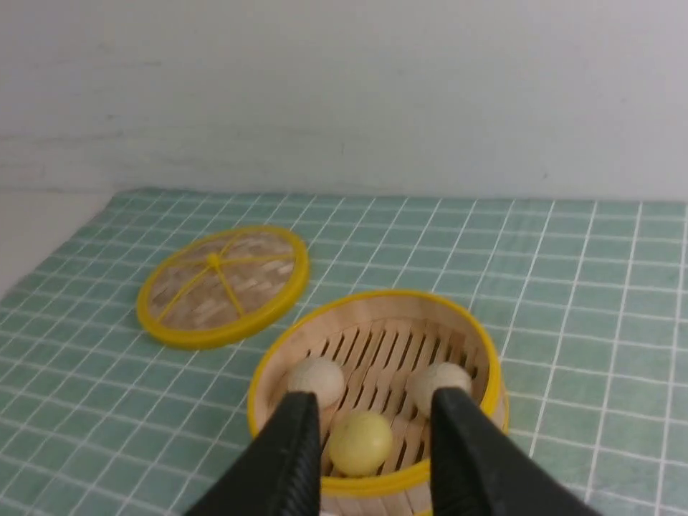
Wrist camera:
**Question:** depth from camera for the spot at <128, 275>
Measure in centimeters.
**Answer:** 92.2 cm

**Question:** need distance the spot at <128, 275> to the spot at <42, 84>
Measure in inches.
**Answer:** 14.6 in

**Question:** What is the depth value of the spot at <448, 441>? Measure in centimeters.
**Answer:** 9.7 cm

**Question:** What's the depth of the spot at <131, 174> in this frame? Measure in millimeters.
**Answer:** 1117 mm

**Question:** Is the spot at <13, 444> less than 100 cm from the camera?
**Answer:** Yes

